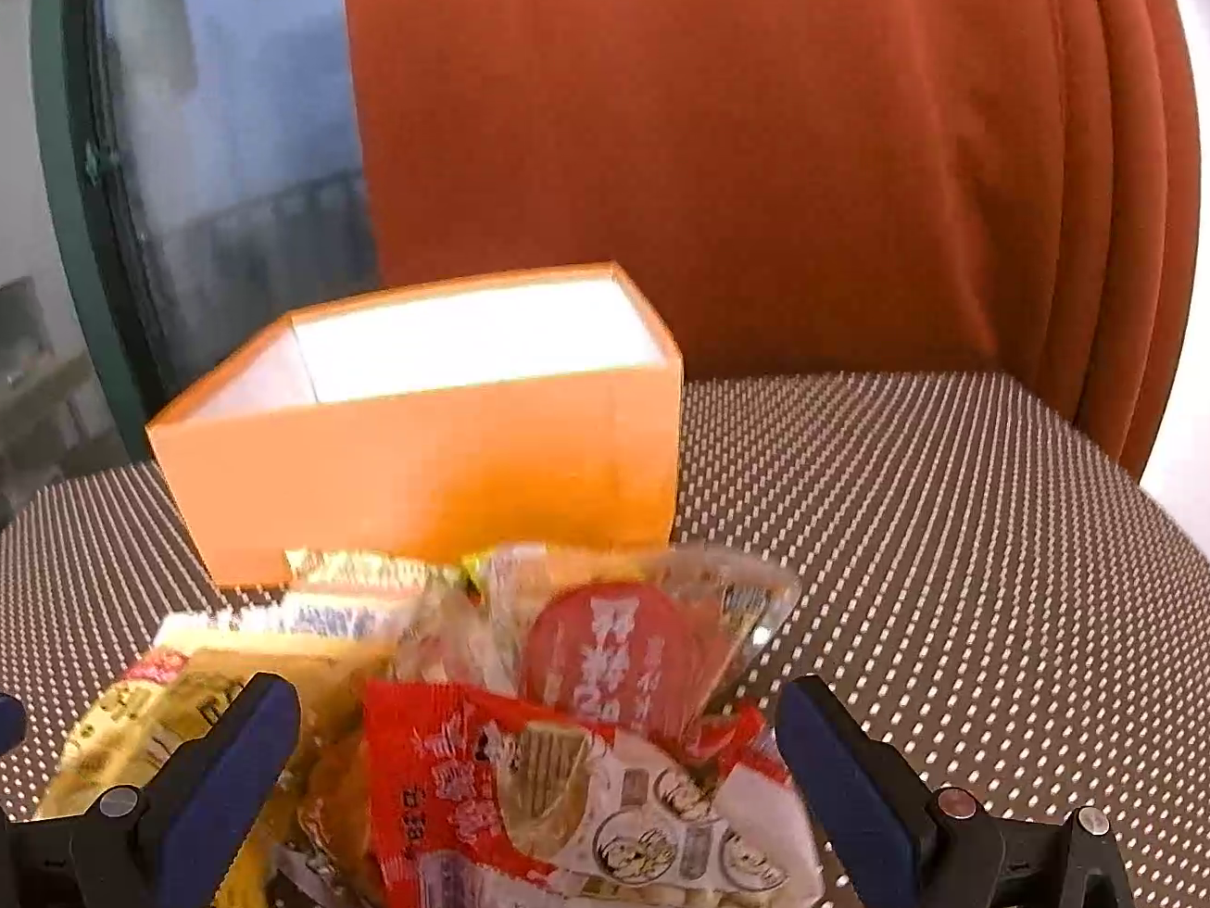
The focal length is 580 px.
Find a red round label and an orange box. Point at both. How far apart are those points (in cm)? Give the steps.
Red round label: pixel (610, 652), depth ≈ 21.4 cm
Orange box: pixel (439, 422), depth ≈ 27.8 cm
Difference across the image ≈ 12.3 cm
Depth difference = 27.8 - 21.4 = 6.4 cm
Distance = √(difference across the image² + depth difference²) = √(12.3² + 6.4²) = 13.9 cm
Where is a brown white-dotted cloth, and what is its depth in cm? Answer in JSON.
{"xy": [1005, 611], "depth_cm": 25.4}
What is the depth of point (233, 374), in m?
0.37
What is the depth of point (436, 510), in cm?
30.8
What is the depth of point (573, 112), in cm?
43.4
